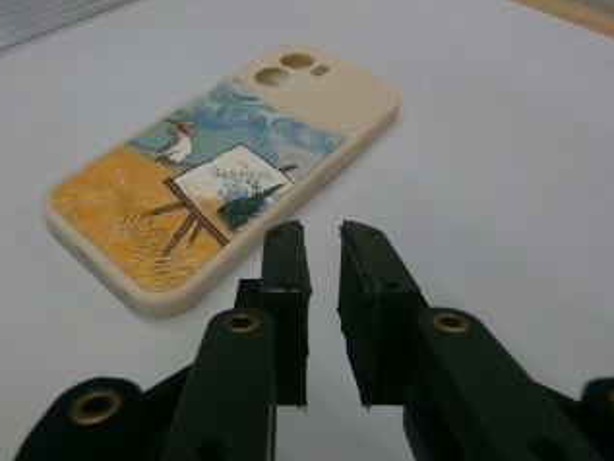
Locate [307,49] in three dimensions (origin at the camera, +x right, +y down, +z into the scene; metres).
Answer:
(0.000, -0.104, 0.241)

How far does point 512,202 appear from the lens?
197mm

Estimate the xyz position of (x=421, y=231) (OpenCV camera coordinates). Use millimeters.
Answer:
(49, 0, 183)

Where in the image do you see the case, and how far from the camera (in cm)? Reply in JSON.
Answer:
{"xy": [225, 173], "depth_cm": 17.8}

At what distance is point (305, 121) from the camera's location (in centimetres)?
20.3

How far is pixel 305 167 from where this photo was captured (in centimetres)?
18.5

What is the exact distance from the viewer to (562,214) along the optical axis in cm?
19.6

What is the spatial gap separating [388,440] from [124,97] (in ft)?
0.671

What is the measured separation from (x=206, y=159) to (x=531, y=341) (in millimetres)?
147

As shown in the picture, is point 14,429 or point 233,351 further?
point 14,429

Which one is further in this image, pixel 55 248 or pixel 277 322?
pixel 55 248

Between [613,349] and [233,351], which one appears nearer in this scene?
[233,351]

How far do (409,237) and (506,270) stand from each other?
40 mm

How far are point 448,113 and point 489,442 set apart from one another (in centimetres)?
21.4

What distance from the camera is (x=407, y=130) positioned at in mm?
223

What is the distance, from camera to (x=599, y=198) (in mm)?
204

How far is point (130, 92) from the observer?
0.736ft

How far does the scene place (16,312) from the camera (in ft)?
0.478
